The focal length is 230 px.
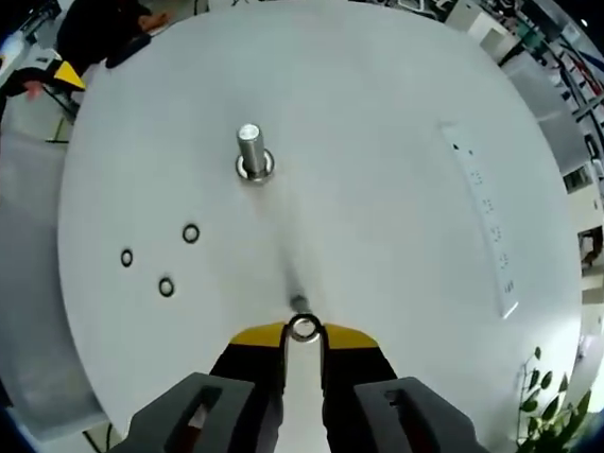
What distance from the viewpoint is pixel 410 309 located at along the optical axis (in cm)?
19.7

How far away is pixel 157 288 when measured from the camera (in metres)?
0.18

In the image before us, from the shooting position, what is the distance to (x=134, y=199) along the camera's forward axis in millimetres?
194

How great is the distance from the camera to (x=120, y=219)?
0.617 feet

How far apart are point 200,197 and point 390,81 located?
0.30 meters

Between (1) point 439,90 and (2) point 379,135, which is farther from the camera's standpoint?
(1) point 439,90

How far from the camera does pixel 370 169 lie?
225 millimetres

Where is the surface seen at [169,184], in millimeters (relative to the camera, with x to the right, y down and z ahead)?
(-137, -44, 202)

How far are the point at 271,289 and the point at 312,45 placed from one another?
353 millimetres

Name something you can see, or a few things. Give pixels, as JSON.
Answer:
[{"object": "small washer", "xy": [306, 328]}]

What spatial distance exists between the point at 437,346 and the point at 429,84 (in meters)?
0.39

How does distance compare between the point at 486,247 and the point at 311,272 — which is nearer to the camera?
the point at 311,272

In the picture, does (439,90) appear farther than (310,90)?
Yes

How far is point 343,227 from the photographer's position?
0.21 meters

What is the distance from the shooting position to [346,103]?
24.4 centimetres

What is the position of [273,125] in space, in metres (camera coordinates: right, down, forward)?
(-0.030, -0.109, 0.226)

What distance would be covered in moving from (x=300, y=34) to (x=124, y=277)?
1.411ft

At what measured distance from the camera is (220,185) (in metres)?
0.21
